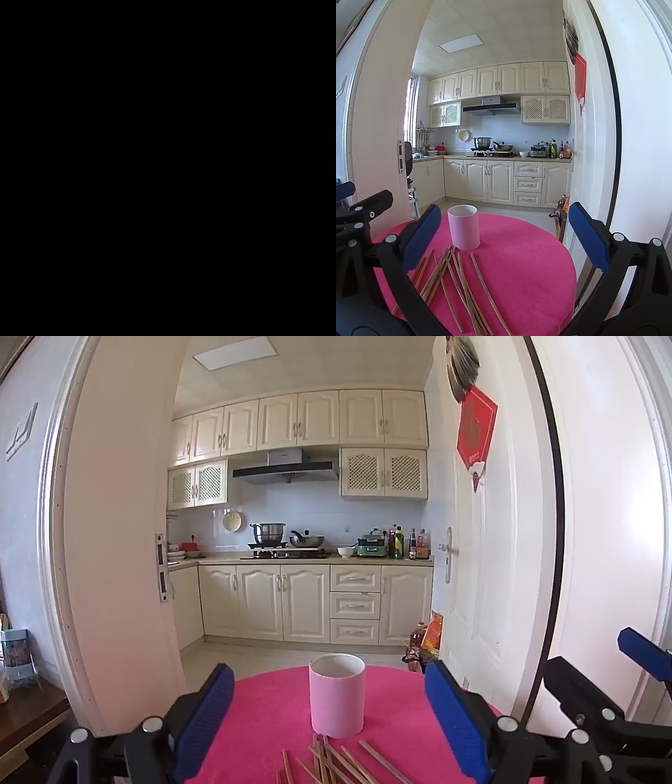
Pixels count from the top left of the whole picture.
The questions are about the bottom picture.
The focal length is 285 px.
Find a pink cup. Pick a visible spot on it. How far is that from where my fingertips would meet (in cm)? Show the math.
Where the fingertips would meet: pixel (327, 663), depth: about 13.1 cm
Pink cup: pixel (338, 696), depth: about 36.1 cm
Ahead = object depth - fingertip depth = 36.1 - 13.1 = 23.0 cm
Right of the fingertips: about 1.4 cm
Down from the fingertips: about 10.7 cm
Straight-line distance = sqrt(ahead^2 + right^2 + down^2) = sqrt(23.0^2 + 1.4^2 + 10.7^2) = 25.4 cm
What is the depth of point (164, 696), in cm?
48.9
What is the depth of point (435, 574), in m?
2.07
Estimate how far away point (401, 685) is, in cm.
52.2
